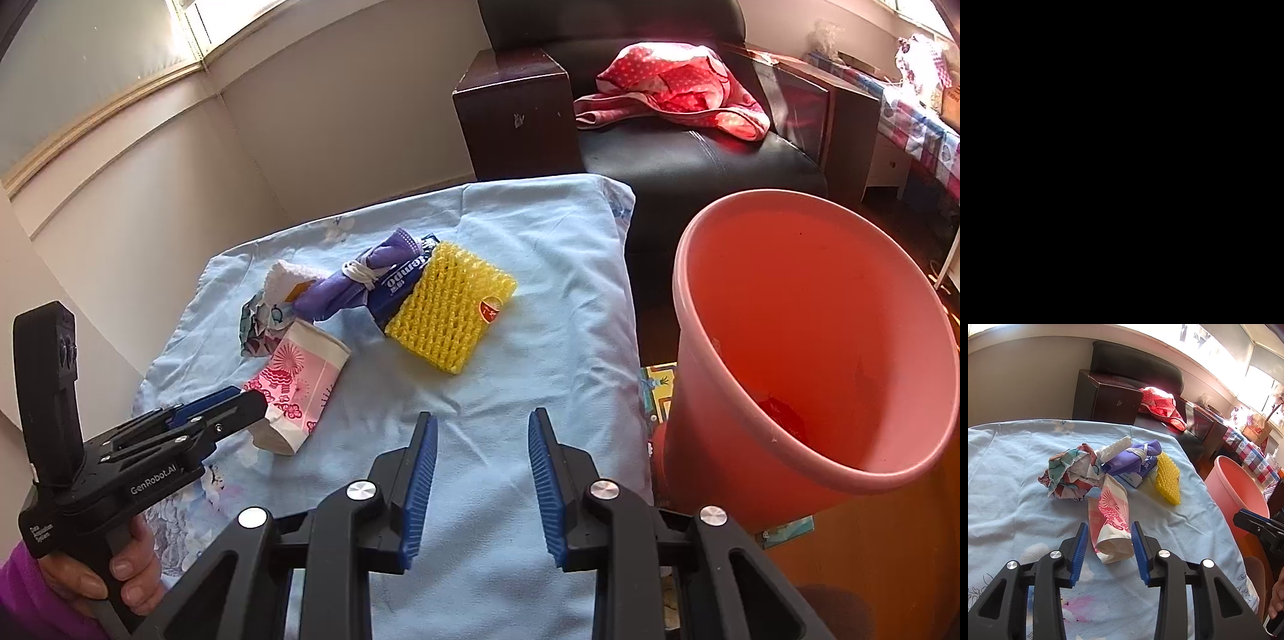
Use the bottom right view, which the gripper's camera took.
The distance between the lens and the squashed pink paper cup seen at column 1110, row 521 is 128 millimeters.
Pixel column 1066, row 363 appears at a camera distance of 765 millimeters.
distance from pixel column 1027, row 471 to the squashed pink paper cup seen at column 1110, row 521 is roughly 144 millimeters
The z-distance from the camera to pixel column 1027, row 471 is 180 millimeters.
